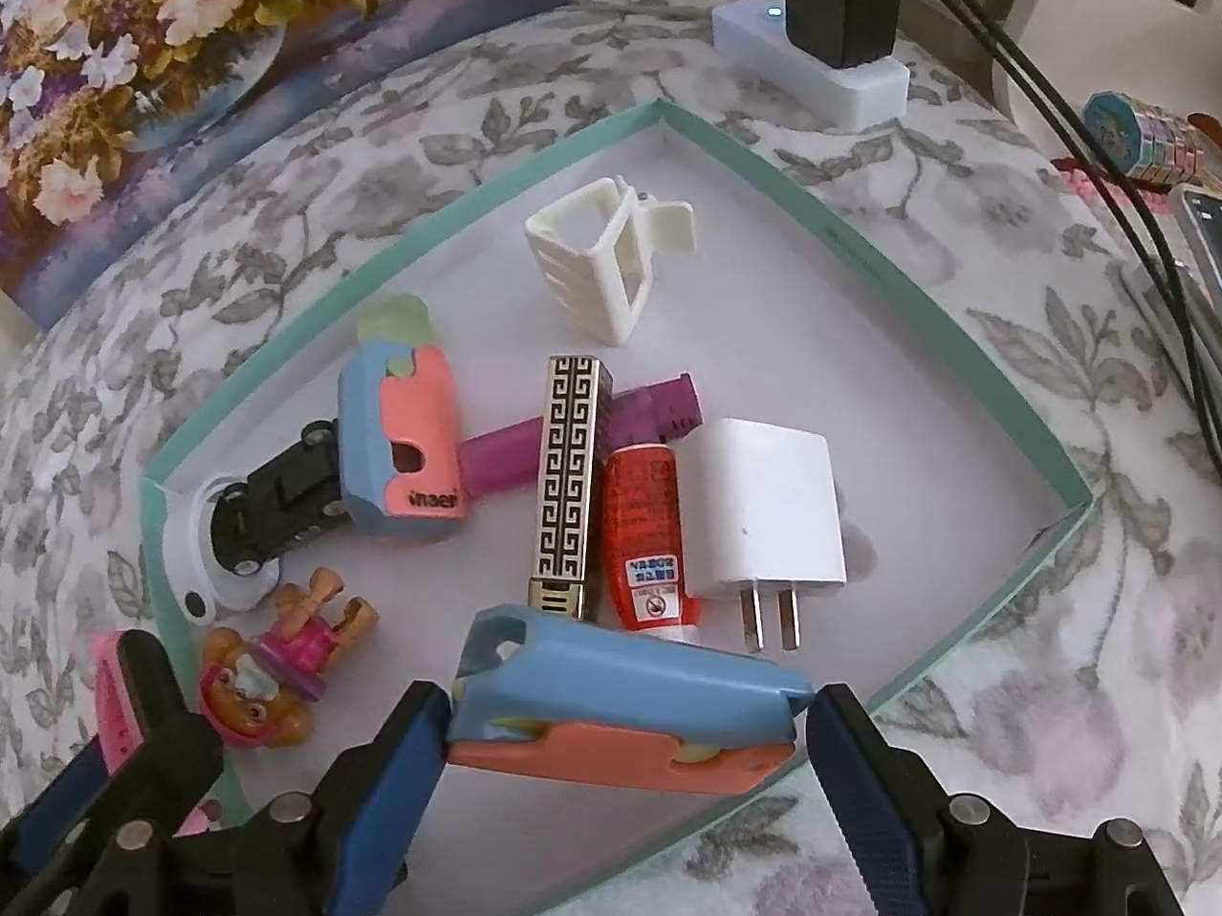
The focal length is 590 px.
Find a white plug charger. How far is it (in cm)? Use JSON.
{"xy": [752, 485], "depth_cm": 14.2}
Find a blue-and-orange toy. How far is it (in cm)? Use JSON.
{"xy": [551, 696], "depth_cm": 9.8}
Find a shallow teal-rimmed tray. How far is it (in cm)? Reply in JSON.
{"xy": [790, 321], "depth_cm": 19.2}
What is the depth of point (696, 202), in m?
0.214
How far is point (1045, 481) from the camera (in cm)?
15.9
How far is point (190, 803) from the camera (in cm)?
9.6
